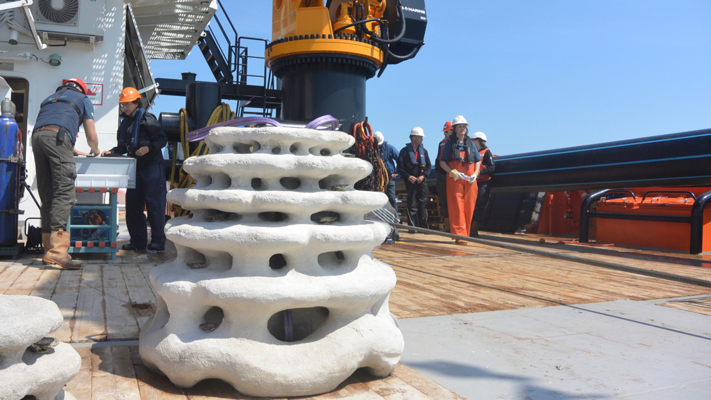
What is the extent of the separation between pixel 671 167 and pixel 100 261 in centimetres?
608

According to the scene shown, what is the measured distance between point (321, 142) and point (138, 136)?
3567 mm

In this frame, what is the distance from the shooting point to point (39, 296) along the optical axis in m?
3.05

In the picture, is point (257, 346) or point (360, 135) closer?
point (257, 346)

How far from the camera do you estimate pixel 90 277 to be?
3703 mm

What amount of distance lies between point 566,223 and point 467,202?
13.8 feet

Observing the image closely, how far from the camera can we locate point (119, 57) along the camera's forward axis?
7.06 metres

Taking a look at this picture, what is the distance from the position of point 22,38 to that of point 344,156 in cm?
620

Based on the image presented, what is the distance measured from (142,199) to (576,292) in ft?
13.6

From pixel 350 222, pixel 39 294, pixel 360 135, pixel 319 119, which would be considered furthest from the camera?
pixel 360 135

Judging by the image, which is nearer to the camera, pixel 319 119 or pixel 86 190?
pixel 319 119

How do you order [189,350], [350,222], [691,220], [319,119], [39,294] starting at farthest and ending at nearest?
[691,220]
[39,294]
[319,119]
[350,222]
[189,350]

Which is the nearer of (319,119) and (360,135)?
(319,119)

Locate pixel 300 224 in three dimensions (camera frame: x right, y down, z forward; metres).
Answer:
(-0.20, 0.09, 1.92)

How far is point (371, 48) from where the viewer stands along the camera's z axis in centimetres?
483

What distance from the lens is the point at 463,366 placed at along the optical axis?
203 centimetres

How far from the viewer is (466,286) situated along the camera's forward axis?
375 cm

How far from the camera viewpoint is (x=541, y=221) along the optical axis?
412 inches

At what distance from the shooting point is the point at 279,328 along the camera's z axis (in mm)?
2031

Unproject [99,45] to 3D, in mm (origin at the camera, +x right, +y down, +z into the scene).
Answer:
(-3467, -2085, 7004)

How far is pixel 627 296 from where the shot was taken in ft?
11.6

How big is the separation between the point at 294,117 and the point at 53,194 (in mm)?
2113

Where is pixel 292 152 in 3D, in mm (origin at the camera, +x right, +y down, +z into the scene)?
(-254, -193, 2086)
